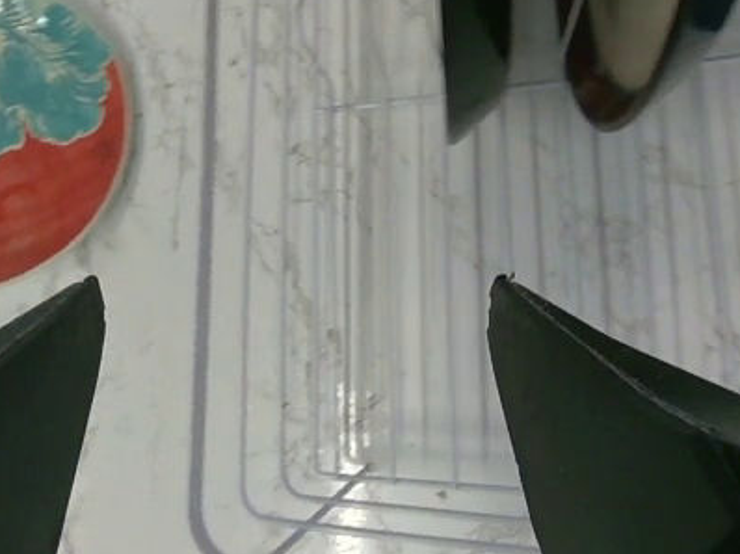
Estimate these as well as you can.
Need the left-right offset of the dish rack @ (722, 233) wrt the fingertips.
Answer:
Right 19.6 centimeters.
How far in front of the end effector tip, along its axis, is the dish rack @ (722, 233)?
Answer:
Approx. 12.1 centimeters.
